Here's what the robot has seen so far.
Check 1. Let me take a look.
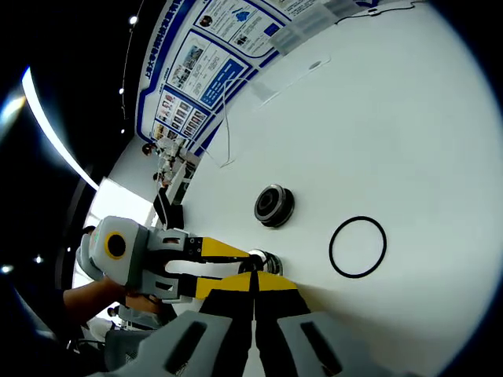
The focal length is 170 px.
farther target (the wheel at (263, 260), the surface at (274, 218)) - The surface at (274, 218)
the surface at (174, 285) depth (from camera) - 5.1in
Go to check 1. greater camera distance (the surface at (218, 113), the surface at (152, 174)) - The surface at (152, 174)
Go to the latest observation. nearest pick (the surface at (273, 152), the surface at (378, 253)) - The surface at (378, 253)
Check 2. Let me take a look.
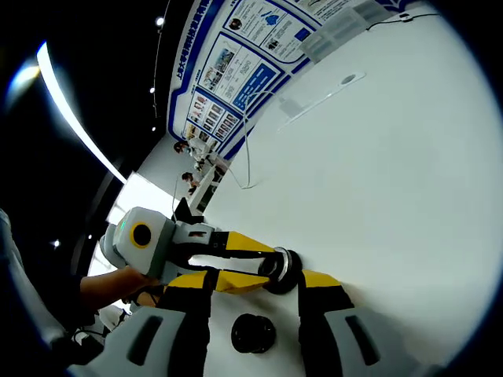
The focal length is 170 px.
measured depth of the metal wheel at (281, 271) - 5.0in
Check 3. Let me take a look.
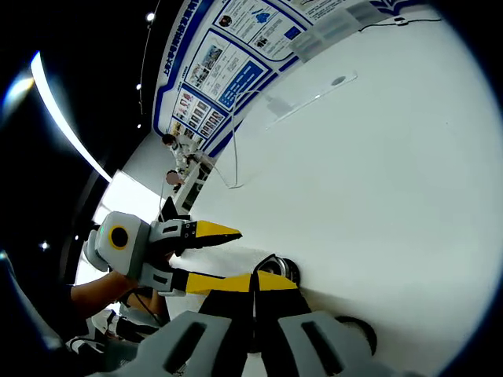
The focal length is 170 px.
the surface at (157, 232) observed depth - 6.9in
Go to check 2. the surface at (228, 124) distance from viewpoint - 114.1in
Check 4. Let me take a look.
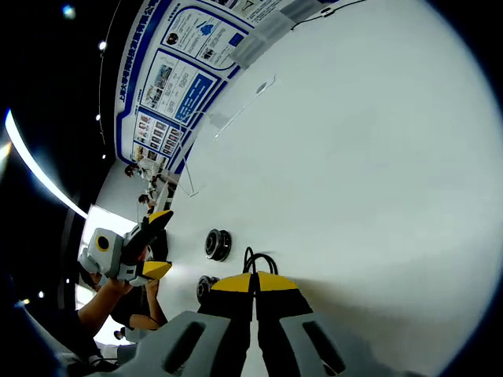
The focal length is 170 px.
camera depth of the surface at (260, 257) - 6.0in
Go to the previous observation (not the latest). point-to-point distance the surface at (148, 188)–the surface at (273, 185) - 168.6in
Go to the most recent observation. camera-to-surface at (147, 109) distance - 81.4in
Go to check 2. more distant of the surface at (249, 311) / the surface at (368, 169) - The surface at (249, 311)
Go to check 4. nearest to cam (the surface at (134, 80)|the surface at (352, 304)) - The surface at (352, 304)
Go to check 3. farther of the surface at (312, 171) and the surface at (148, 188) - The surface at (148, 188)
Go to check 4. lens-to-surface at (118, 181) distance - 127.0in
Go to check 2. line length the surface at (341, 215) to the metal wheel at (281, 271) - 2.8in
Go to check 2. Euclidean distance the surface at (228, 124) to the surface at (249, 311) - 123.5in
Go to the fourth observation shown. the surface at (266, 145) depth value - 9.1in
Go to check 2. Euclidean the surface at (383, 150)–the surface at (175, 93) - 136.6in
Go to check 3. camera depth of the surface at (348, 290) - 3.5in
